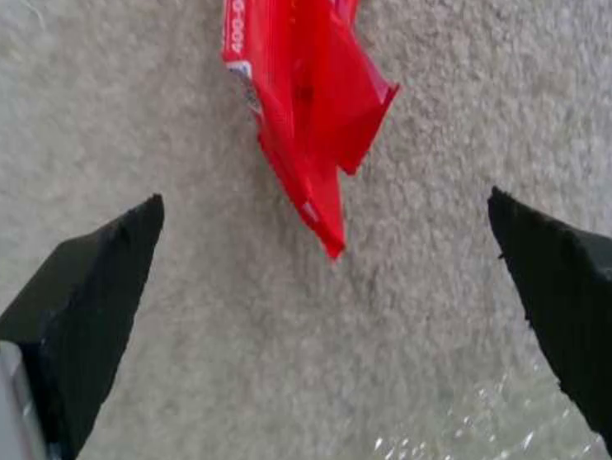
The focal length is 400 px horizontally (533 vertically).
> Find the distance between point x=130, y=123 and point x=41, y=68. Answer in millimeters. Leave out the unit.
35
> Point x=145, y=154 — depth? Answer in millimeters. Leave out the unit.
149
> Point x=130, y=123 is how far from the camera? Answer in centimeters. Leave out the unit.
14.8
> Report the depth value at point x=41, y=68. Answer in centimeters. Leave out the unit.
14.3
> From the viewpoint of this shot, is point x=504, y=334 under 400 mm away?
Yes.
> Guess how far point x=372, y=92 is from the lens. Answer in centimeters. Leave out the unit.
11.2
